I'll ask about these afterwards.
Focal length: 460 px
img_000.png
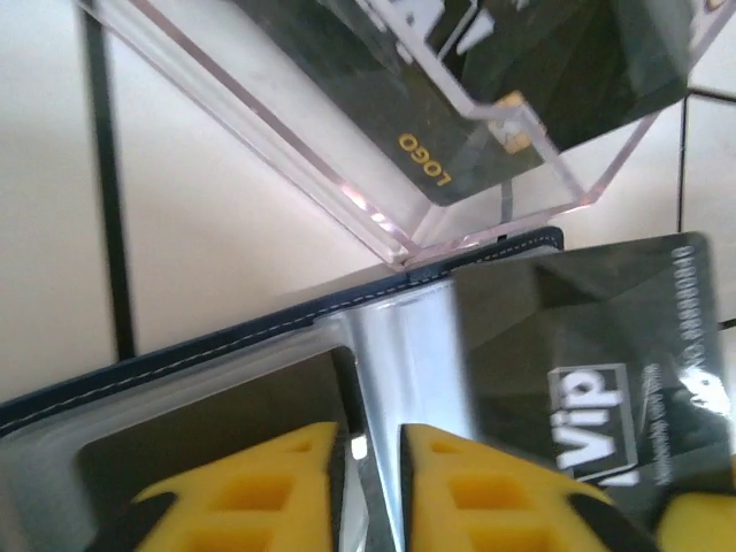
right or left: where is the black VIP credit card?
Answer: right
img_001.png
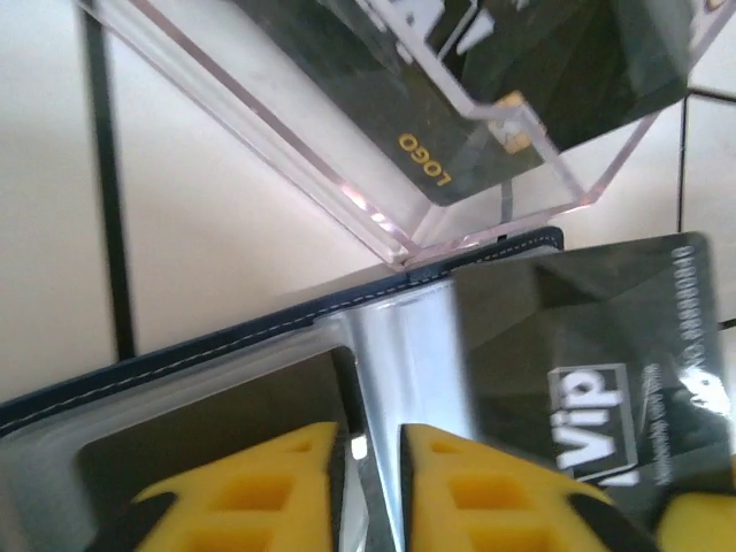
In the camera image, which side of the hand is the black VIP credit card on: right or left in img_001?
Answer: right
